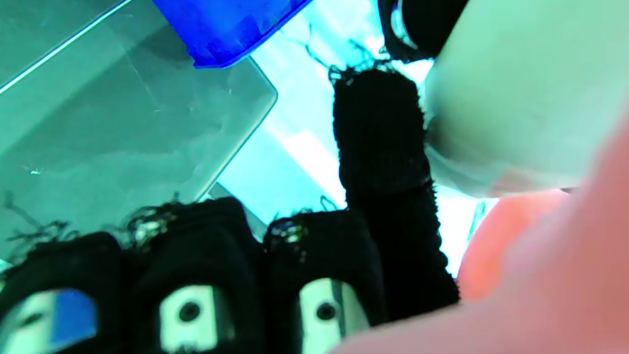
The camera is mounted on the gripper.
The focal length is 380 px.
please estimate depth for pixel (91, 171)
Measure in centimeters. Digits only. 42.5
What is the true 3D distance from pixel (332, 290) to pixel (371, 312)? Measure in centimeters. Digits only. 0.8
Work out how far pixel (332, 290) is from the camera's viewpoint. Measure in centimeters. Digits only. 7.3
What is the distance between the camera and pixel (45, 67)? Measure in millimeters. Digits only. 408
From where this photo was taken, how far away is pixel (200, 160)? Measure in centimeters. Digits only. 49.7
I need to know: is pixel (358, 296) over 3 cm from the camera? Yes
